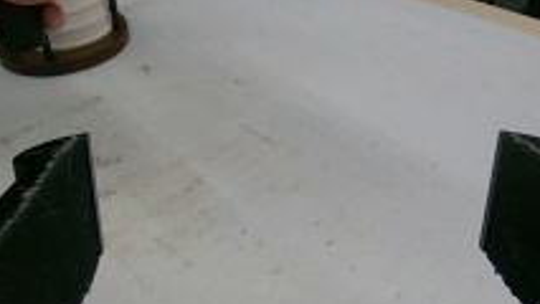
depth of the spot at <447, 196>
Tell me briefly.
Roughly 29.7cm.
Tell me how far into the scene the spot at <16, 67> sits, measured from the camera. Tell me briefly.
About 41.8cm from the camera.
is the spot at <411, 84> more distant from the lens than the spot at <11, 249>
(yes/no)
yes
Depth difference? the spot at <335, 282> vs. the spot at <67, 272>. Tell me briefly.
Something like 16.0cm.
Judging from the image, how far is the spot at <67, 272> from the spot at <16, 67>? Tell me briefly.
roughly 37.4cm
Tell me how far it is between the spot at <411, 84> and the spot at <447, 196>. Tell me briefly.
I get 11.8cm.
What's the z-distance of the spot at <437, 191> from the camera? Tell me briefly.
I'd estimate 30.0cm.
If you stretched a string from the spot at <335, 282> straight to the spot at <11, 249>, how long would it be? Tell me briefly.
19.6cm or so.
